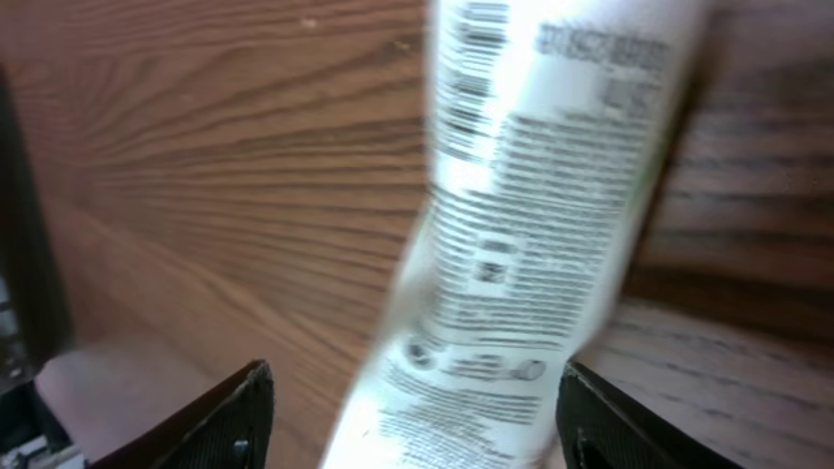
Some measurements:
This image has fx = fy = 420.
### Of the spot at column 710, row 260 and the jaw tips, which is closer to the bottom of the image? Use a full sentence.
The jaw tips are nearer the bottom of the image than the spot at column 710, row 260.

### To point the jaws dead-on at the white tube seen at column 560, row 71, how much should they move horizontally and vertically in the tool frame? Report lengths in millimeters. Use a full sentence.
The sideways and vertical offset from the gripper's axis to the white tube seen at column 560, row 71 is 29 mm right and 66 mm up.

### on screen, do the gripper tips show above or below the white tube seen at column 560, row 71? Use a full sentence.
The gripper tips appear below the white tube seen at column 560, row 71 in the shot.

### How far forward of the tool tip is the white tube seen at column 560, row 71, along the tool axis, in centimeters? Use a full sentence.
Counting only the direction the gripper points, the white tube seen at column 560, row 71 is ahead of the jaw tips by 1.7 cm.

